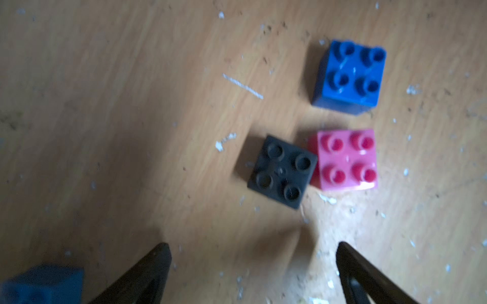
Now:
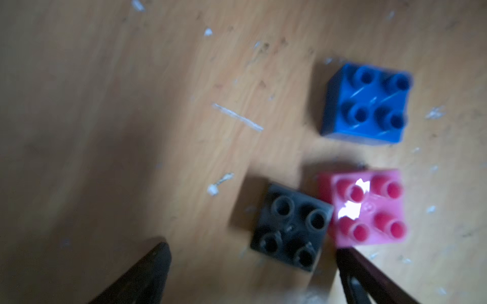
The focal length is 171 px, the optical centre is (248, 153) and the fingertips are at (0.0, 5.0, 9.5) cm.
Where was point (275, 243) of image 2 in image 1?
[268, 179]
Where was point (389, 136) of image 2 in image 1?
[367, 101]
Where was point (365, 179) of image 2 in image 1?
[345, 136]
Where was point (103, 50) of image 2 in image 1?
[133, 27]
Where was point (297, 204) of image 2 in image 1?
[288, 151]
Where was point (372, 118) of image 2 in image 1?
[352, 85]
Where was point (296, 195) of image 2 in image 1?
[288, 146]
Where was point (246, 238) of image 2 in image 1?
[245, 184]
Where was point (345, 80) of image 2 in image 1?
[331, 53]
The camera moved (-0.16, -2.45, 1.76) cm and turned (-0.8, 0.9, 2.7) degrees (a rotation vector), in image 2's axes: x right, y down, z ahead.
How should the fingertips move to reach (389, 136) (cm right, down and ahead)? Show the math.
Match in image 1: (367, 101)
Lens distortion: small
With the camera's turn undone = (367, 101) rotated by (0.8, -0.9, -2.7) degrees = (361, 93)
Parallax in y = 93 - 136 = -43 px
Pixels from centre = 93 - 153 = -60 px
Depth = (focal length · move down - pixels from centre · move ahead) / parallax = (171 · (-2.45) - (-60) · 1.76) / (-43) = (-418.95 - (-105.6)) / (-43) = -313.35 / (-43) = 7.3 cm
Right of the camera = (x - centre x) · depth / focal length = (389 - 248) · 7.3 / 171 = 6.0 cm
Down from the camera = (y - centre y) · depth / focal length = (136 - 153) · 7.3 / 171 = -0.7 cm
Offset = (right, down, depth) - fingertips = (6.0, -0.7, 7.3) - (0.0, 5.0, 9.5) = (6.0, -5.7, -2.2) cm
Between the fingers? no
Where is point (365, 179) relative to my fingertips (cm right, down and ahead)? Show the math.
Match in image 1: (345, 136)
Lens distortion: small
With the camera's turn undone = (345, 136) rotated by (0.8, -0.9, -2.7) degrees = (341, 129)
Parallax in y = 129 - 179 = -50 px
Pixels from centre = 129 - 153 = -24 px
Depth = (focal length · move down - pixels from centre · move ahead) / parallax = (171 · (-2.45) - (-24) · 1.76) / (-50) = (-418.95 - (-42.24)) / (-50) = -376.71 / (-50) = 7.5 cm
Right of the camera = (x - centre x) · depth / focal length = (365 - 248) · 7.5 / 171 = 5.1 cm
Down from the camera = (y - centre y) · depth / focal length = (179 - 153) · 7.5 / 171 = 1.1 cm
Offset = (right, down, depth) - fingertips = (5.1, 1.1, 7.5) - (0.0, 5.0, 9.5) = (5.1, -3.9, -2.0) cm
Between the fingers? no
